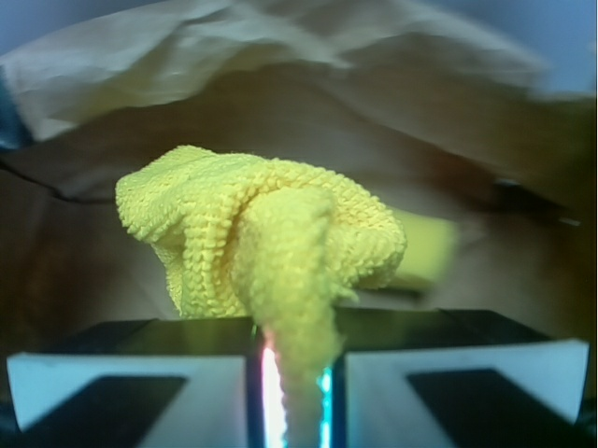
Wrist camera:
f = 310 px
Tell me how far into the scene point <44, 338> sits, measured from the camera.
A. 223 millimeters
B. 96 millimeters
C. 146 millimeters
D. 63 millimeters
C. 146 millimeters
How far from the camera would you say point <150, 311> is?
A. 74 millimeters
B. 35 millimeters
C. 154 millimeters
C. 154 millimeters
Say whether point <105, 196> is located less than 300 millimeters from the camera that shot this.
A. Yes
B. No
A. Yes
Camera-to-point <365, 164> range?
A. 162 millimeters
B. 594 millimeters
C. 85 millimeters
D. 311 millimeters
A. 162 millimeters
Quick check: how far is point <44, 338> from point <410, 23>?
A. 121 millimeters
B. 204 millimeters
B. 204 millimeters
